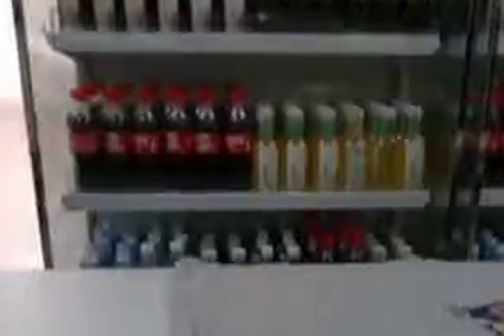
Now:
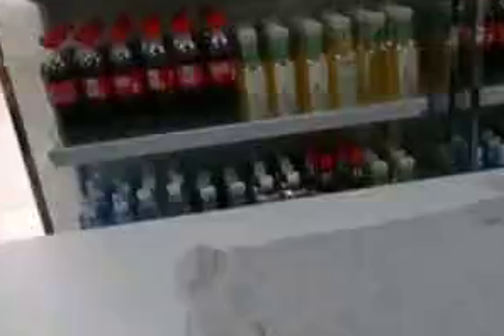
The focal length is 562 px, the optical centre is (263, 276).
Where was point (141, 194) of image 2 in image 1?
[145, 248]
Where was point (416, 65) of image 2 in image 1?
[422, 160]
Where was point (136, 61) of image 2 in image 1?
[157, 123]
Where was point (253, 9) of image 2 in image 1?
[278, 91]
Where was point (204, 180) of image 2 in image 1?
[207, 242]
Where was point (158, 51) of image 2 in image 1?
[180, 117]
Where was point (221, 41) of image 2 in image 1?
[240, 115]
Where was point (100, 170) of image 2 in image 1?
[110, 221]
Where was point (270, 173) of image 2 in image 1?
[272, 244]
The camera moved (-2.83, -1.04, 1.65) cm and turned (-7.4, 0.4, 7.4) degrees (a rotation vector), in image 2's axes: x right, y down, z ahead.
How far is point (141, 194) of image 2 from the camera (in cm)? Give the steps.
In image 1: (145, 248)
Lens distortion: small
Without the rotation = (145, 248) rotated by (7.4, -0.4, -7.4) degrees = (132, 191)
Shift in x = 132 - 141 = -9 px, too small to triangulate
Depth by eye ≈ 134.4 cm
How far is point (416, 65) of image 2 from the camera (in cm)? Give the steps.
In image 1: (422, 160)
Lens distortion: small
Without the rotation = (422, 160) rotated by (7.4, -0.4, -7.4) degrees = (402, 62)
Shift in x = 402 - 416 = -14 px
Pixels from centre = 402 - 263 = 139 px
Depth = (focal length × move right - pixels from centre × move ahead) / shift = (562 × (-2.83) - 139 × 1.65) / (-14) = (-1590.46 - 229.35) / (-14) = -1819.81 / (-14) = 130.0 cm
